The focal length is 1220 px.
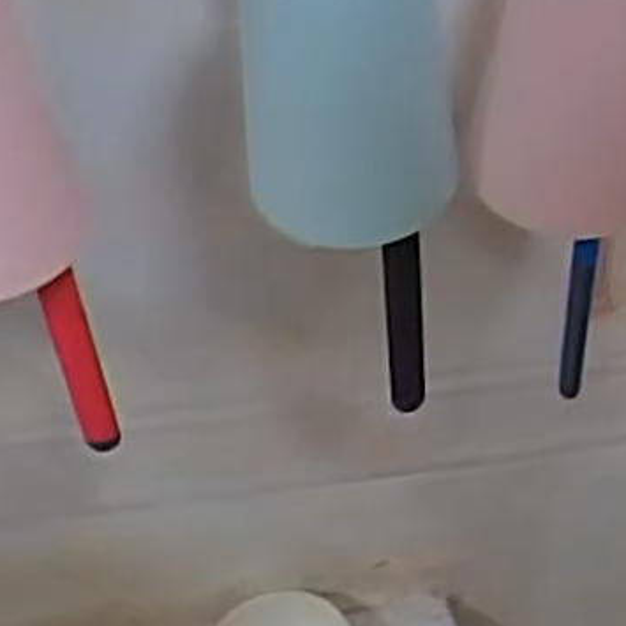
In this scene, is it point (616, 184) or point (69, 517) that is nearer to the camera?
point (616, 184)

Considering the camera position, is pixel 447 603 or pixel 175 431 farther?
pixel 447 603

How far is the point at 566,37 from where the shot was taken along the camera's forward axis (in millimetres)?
409

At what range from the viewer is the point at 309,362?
2.194ft

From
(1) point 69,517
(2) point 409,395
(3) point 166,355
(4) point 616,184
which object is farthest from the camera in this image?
(1) point 69,517

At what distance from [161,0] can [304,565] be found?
380 millimetres

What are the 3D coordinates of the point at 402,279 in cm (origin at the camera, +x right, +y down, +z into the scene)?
(3.5, -1.3, 47.6)

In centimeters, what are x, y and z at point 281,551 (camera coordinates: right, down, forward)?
(-2.0, 15.0, 76.1)

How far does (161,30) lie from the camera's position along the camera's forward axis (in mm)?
530

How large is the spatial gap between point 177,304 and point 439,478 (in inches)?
8.41

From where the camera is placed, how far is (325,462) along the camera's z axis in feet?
2.369

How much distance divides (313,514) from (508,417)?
0.450ft

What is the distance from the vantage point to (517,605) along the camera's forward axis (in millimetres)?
811

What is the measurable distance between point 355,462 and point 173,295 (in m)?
0.173

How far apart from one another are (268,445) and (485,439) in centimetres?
12.9

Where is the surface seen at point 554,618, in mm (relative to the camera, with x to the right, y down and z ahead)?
(168, 213, 823)

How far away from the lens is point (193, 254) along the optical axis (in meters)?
0.595

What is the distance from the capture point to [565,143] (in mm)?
432

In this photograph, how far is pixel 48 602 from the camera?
75.9cm

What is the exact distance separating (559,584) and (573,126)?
1.498 feet

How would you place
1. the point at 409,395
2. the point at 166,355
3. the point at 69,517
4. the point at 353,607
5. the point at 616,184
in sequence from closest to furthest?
the point at 616,184
the point at 409,395
the point at 166,355
the point at 69,517
the point at 353,607

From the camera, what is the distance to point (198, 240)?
0.588m

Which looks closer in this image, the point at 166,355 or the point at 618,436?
the point at 166,355
